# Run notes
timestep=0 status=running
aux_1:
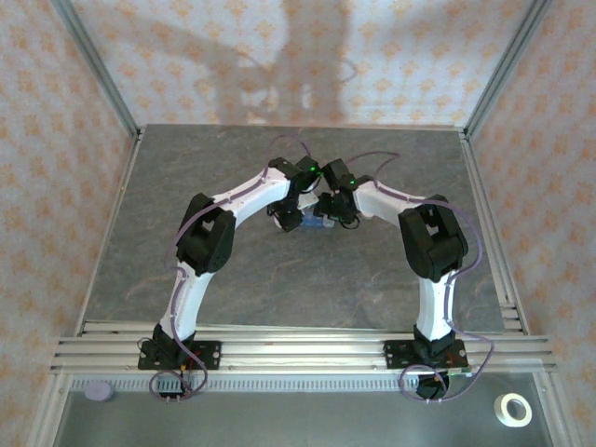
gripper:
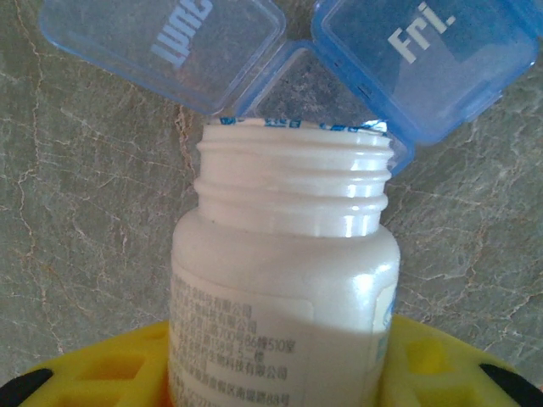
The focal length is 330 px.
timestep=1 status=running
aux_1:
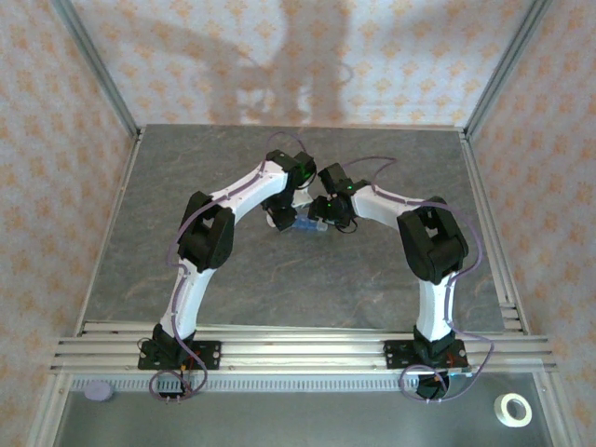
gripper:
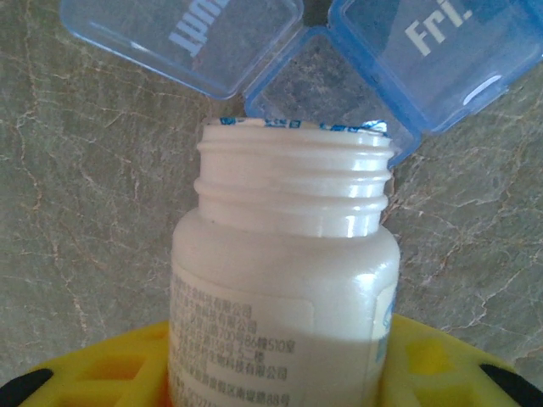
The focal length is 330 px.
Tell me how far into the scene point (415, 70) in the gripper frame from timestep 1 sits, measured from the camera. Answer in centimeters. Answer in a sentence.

It's about 7.4 cm away.

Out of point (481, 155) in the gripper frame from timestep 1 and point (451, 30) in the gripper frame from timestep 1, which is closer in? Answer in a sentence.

Point (451, 30) in the gripper frame from timestep 1 is closer to the camera.

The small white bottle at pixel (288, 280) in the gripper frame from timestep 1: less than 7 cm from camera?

Yes.

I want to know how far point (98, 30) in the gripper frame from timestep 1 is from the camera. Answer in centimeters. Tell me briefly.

Looks like 9.8 cm.

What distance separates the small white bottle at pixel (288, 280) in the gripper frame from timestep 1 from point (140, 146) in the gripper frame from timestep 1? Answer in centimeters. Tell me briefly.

8.7 cm

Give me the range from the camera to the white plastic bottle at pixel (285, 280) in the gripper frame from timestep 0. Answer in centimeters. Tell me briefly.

Depth: 5.2 cm.

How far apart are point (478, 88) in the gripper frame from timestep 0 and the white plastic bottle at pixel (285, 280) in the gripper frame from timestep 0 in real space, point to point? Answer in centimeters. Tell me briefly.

~5.7 cm

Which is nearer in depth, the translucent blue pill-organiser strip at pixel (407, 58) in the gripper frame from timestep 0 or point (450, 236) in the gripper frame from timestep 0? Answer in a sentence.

The translucent blue pill-organiser strip at pixel (407, 58) in the gripper frame from timestep 0 is closer to the camera.

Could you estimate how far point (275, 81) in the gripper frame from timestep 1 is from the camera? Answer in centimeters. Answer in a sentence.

I'd estimate 8.7 cm.

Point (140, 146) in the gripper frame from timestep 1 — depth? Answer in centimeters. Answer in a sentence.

That's 11.7 cm.

